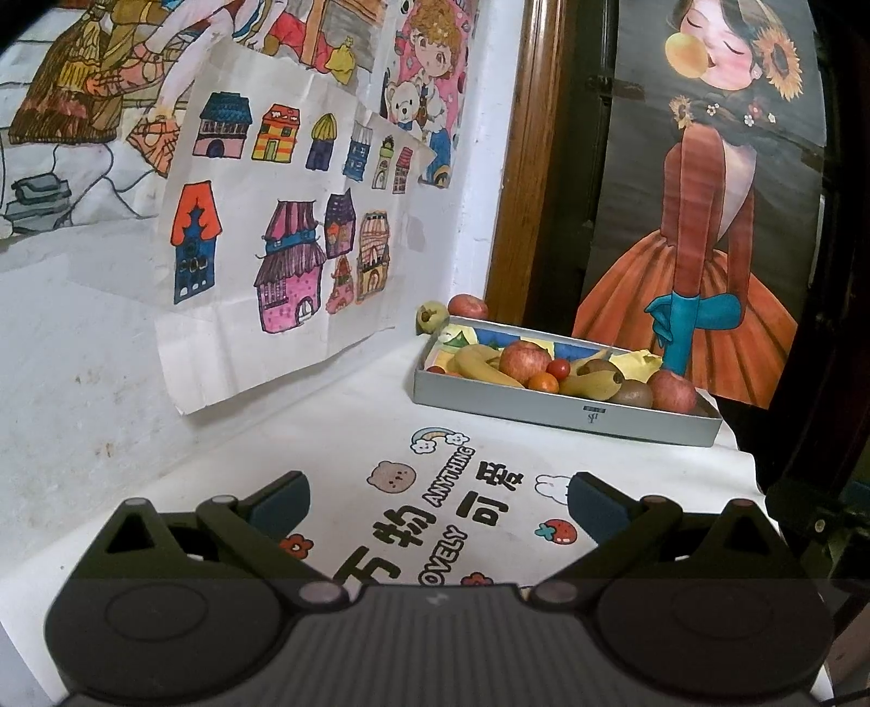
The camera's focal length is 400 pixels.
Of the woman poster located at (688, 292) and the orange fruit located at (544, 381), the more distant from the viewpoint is the woman poster.
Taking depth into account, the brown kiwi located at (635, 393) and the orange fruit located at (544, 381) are 3.9 inches apart.
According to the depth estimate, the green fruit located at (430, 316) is 24.3 inches from the camera.
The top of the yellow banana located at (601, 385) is 2.8 inches above the table.
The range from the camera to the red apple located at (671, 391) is 15.8 inches.
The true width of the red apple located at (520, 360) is 2.0 inches.
